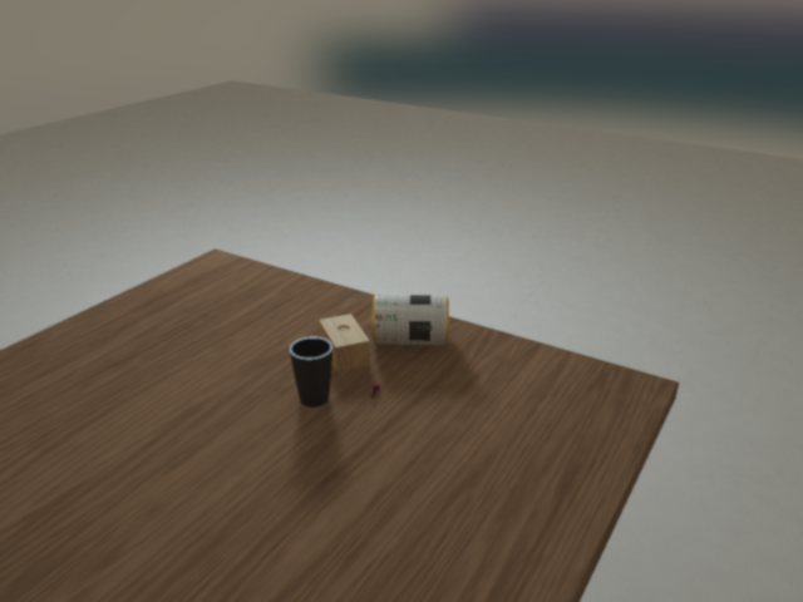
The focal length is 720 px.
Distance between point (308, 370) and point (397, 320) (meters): 0.179
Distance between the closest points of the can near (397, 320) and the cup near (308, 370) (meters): 0.111
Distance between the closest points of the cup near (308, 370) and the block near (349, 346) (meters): 0.043
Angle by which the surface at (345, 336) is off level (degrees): 3
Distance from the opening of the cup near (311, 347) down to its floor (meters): 0.071
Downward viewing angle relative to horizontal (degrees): 28
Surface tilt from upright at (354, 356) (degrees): 0
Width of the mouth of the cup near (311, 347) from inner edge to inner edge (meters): 0.050
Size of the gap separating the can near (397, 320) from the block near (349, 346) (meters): 0.015
